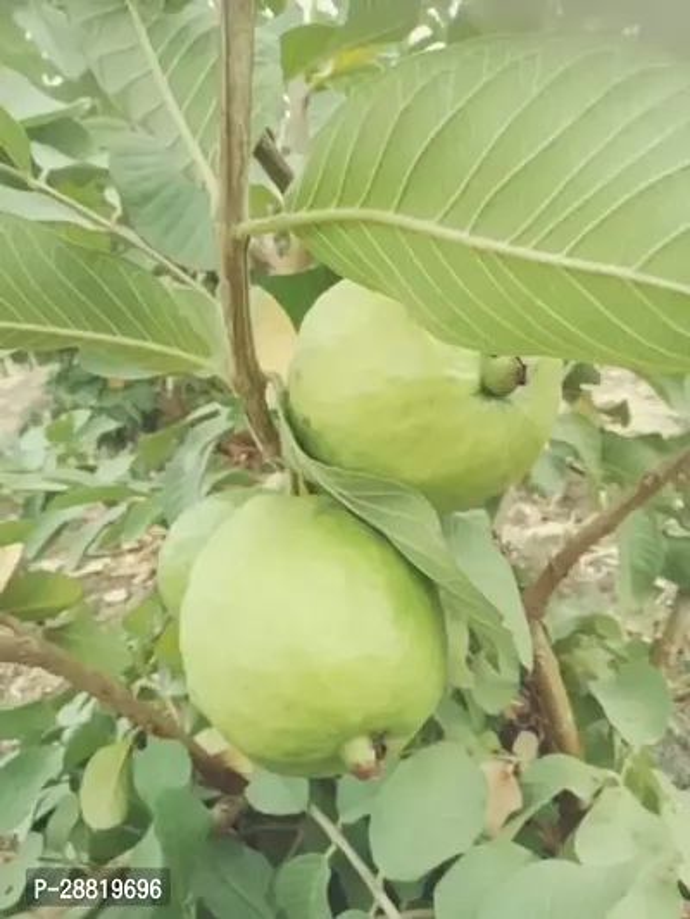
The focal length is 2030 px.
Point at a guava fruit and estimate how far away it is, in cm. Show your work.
Location: (311, 638)
Edge pixels: (235, 514), (380, 766)
Size in pixels = sqrt((380 - 235)**2 + (766 - 514)**2) = 291 px
True size ~ 8.3 cm
Depth = focal length * true size / size in pixels = 2030 * 8.3 / 291 = 57.9 cm
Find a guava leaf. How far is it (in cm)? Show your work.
Location: (395, 525)
Edge pixels: (275, 383), (506, 635)
Size in pixels = sqrt((506 - 275)**2 + (635 - 383)**2) = 342 px
True size ~ 9.7 cm
Depth = focal length * true size / size in pixels = 2030 * 9.7 / 342 = 57.6 cm
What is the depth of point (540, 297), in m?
0.485
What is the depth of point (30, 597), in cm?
83.6
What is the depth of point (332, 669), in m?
0.573
